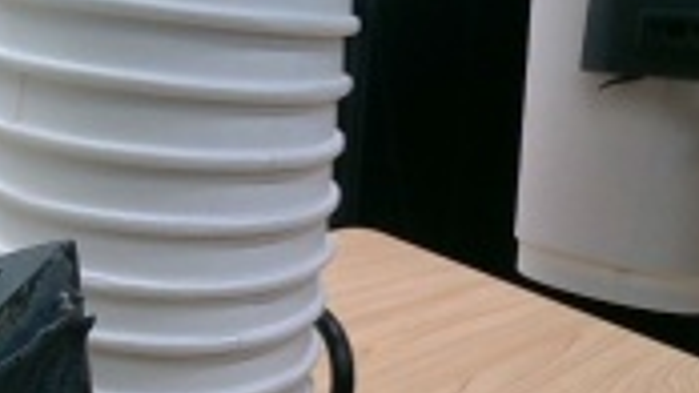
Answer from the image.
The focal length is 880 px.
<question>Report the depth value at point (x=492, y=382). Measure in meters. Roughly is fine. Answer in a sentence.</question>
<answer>Looking through the camera, point (x=492, y=382) is about 0.49 m away.</answer>
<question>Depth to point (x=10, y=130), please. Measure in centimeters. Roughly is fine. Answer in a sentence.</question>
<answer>The camera is separated from point (x=10, y=130) by 18 cm.</answer>
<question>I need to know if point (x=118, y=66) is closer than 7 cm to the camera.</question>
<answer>no</answer>
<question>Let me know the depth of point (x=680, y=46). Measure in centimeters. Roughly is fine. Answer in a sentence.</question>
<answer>Point (x=680, y=46) appears at a camera distance of 21 cm.</answer>
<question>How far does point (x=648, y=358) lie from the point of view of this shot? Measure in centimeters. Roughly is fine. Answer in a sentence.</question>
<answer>Relative to the camera, point (x=648, y=358) sits at a depth of 54 cm.</answer>
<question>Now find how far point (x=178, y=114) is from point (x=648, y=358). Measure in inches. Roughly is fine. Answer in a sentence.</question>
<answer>The straight-line distance between point (x=648, y=358) and point (x=178, y=114) is 17 in.</answer>
